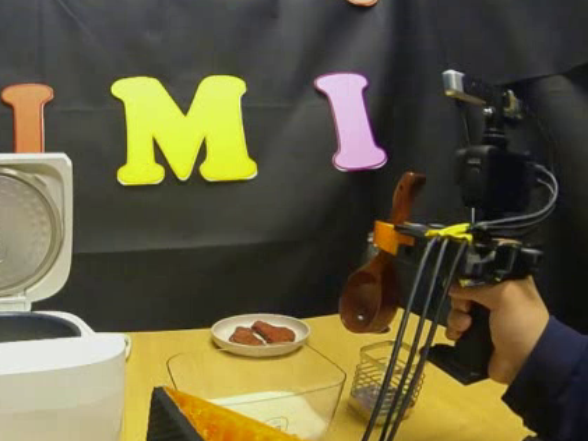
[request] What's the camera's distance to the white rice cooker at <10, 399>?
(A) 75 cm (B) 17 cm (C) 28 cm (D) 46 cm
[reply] (C) 28 cm
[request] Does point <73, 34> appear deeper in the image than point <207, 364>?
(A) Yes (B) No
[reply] (A) Yes
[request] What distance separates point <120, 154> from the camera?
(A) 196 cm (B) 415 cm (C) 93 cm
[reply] (C) 93 cm
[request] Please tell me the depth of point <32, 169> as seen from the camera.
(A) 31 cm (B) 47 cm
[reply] (B) 47 cm
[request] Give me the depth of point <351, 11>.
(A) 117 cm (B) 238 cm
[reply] (A) 117 cm
